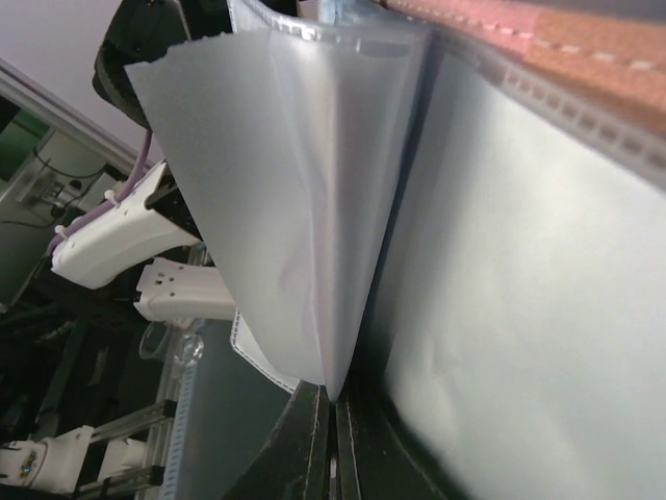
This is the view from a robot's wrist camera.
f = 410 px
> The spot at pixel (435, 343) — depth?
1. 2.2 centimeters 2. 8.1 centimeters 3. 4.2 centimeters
2.
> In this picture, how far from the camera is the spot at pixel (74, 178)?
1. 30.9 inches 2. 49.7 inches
1.
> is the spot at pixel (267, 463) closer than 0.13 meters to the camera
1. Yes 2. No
1.
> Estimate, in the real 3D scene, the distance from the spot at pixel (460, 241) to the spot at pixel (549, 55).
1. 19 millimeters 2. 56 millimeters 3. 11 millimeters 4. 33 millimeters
4.
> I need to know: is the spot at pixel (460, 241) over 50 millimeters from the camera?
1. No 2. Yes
2.
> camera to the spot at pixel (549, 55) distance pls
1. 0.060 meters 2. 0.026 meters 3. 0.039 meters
1.
